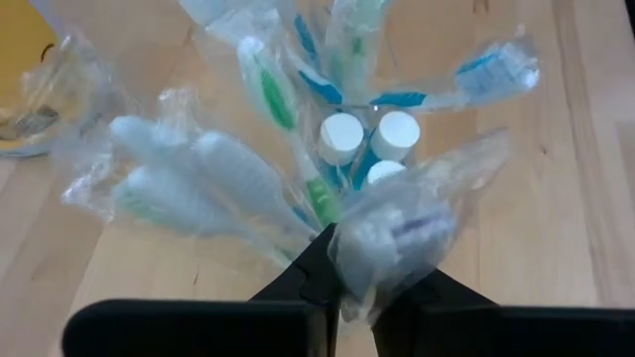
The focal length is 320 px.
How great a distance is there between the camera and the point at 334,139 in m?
0.168

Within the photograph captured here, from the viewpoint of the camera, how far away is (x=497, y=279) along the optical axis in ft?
0.811

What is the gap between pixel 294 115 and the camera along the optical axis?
0.105m

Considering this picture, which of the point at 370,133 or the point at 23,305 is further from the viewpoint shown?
the point at 23,305

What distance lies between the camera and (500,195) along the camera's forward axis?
0.273 metres

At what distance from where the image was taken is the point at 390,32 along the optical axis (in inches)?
12.88

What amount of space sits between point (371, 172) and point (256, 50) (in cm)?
9.2

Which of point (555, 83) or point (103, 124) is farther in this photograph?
point (555, 83)

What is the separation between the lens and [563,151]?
29.5 centimetres

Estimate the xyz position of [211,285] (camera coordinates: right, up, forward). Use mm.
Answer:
(-77, -73, 226)

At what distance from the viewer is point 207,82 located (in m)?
0.287

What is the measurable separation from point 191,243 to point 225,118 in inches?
4.26

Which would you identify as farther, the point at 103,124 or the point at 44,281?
the point at 103,124

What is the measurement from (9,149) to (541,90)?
0.459m

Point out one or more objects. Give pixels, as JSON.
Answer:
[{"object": "wrapped toothbrush", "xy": [392, 233]}]

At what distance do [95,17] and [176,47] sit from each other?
84 mm

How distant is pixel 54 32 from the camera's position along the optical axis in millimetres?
210

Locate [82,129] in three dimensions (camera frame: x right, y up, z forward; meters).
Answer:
(-0.188, 0.041, 0.252)
